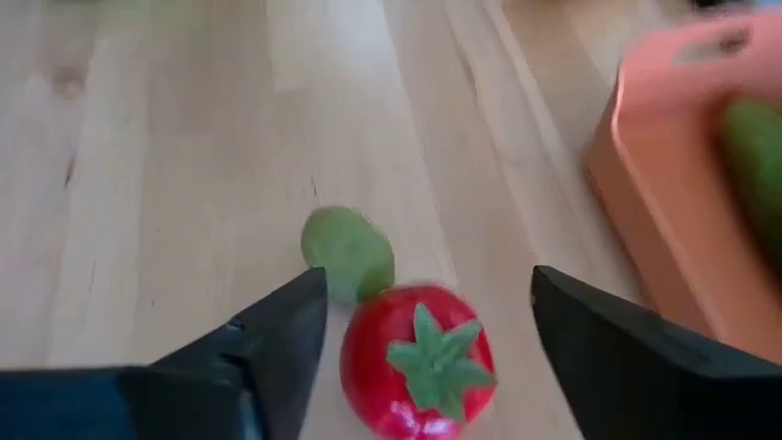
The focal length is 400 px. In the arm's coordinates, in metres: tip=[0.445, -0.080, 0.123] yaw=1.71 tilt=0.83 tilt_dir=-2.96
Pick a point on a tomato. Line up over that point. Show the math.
Tomato: pixel (418, 358)
Going straight down, the gripper lands at: (424, 330)
Offset right in the picture ≈ -0.003 m
Offset up in the picture ≈ -0.011 m
Picture right, in the arm's axes = (cos(yaw), sin(yaw)) = (cos(1.71), sin(1.71)) = (-0.139, 0.990)
Picture up, in the arm's axes = (-sin(yaw), cos(yaw)) = (-0.990, -0.139)
Move = offset right · picture right + offset up · picture up = -0.003 · (-0.139, 0.990) + (-0.011) · (-0.990, -0.139) = (0.011, -0.001) m
Target = tip + move = (0.445, -0.080) + (0.011, -0.001) = (0.456, -0.081) m
Length of the move = √(0.011² + (-0.001)²) = 0.011 m
Already lined up (within 0.02 m)? 0.011 < 0.02, so yes
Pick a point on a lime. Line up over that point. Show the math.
Lime: pixel (351, 252)
Going straight down, the gripper lands at: (424, 330)
Offset right in the picture ≈ -0.035 m
Offset up in the picture ≈ 0.044 m
Picture right, in the arm's axes = (cos(yaw), sin(yaw)) = (cos(1.71), sin(1.71)) = (-0.139, 0.990)
Picture up, in the arm's axes = (-sin(yaw), cos(yaw)) = (-0.990, -0.139)
Move = offset right · picture right + offset up · picture up = -0.035 · (-0.139, 0.990) + 0.044 · (-0.990, -0.139) = (-0.039, -0.041) m
Target = tip + move = (0.445, -0.080) + (-0.039, -0.041) = (0.406, -0.121) m
Length of the move = √((-0.039)² + (-0.041)²) = 0.057 m
Already lined up (within 0.02 m)? 0.057 ≥ 0.02, so no
